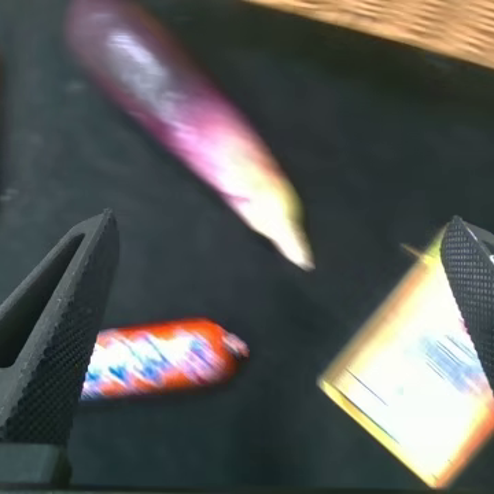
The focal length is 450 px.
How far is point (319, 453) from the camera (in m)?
0.208
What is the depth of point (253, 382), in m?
0.217
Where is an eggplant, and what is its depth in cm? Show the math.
Location: (132, 59)
Edge pixels: (175, 153), (226, 98)
Size in pixels = √((226 - 175)² + (153 - 98)²) = 75 px
Actual size ≈ 3.5 cm
Depth = focal length × actual size / size in pixels = 450 × 3.5 / 75 = 21.0 cm
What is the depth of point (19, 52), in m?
0.254
